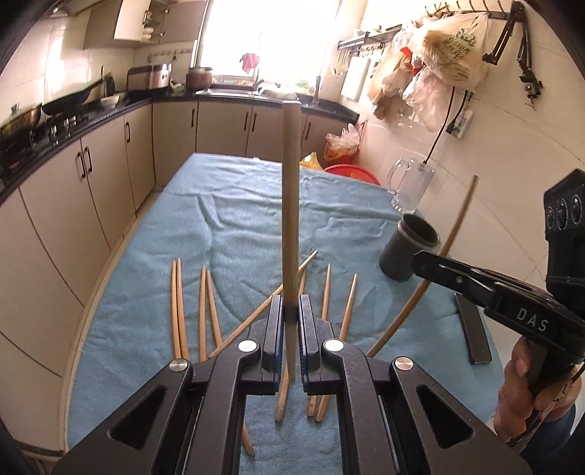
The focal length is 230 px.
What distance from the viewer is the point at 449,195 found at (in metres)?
0.607

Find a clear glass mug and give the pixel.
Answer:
(409, 186)

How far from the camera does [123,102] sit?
3.030 ft

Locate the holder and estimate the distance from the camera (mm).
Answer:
[408, 249], 329 mm

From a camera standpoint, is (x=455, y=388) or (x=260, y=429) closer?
(x=260, y=429)

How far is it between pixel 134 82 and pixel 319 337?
1.756 meters

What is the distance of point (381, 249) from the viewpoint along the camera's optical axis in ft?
1.409

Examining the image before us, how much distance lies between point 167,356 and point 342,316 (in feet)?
0.746

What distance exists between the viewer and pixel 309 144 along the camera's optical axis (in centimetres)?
144.5

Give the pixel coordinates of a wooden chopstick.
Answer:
(291, 204)

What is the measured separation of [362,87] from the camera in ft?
4.027

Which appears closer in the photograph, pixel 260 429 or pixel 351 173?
pixel 260 429

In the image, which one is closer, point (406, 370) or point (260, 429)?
point (406, 370)

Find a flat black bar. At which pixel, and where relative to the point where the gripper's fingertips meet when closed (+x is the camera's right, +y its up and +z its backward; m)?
[473,333], offset (0.347, -0.135, -0.163)

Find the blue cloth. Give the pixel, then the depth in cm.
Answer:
(227, 219), 38.8 cm

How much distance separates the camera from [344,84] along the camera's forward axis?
56.33 inches

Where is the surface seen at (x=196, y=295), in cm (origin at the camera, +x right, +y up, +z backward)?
(-12.0, -6.7, -26.4)

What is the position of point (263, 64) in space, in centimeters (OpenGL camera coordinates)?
(-23.5, 152.5, -145.9)

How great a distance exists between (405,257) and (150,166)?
171.1 centimetres

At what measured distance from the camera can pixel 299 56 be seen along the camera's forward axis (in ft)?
4.677

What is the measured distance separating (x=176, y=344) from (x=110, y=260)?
3.972 ft

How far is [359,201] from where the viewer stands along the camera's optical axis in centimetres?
55.8
